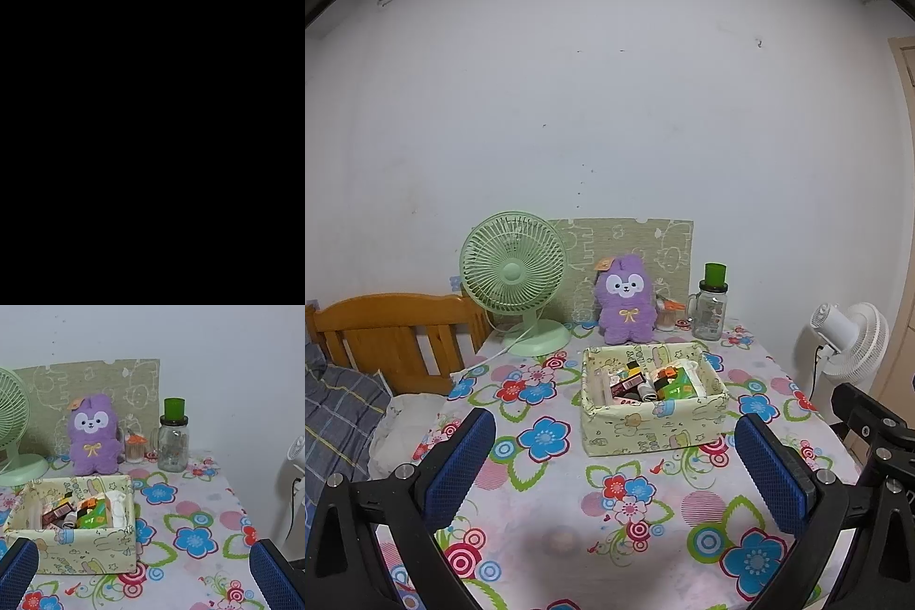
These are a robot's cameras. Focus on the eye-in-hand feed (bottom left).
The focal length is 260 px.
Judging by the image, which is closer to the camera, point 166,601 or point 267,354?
point 166,601

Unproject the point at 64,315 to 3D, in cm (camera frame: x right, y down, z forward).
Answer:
(-24.4, -40.1, 62.9)

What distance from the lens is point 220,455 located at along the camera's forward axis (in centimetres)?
84.2

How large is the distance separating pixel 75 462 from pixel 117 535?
37.5 centimetres

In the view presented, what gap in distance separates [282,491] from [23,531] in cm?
91.4

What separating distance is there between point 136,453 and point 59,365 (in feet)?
1.122

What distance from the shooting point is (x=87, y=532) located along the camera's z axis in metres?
0.338

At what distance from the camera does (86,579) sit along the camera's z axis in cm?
37.3

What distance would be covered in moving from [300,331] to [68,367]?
732 mm

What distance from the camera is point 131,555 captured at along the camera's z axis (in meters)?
0.365

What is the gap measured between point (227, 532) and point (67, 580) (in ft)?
0.999

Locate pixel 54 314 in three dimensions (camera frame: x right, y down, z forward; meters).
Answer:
(-0.271, -0.407, 0.623)

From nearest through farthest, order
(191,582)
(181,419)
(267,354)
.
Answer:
(191,582) → (181,419) → (267,354)

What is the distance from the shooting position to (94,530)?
0.339 m

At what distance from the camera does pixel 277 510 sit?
0.962 m

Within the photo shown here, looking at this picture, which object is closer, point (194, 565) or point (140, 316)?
point (194, 565)

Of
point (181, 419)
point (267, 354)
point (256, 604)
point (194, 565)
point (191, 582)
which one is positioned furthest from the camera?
point (267, 354)

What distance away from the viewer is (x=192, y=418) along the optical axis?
0.785 m

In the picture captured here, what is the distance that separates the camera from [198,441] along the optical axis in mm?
817

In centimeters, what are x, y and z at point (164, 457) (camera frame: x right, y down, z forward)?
(3.2, -0.1, 69.1)

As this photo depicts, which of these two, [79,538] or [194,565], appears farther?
[194,565]

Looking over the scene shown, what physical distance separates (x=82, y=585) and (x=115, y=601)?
2.35 inches

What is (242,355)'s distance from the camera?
0.711 m
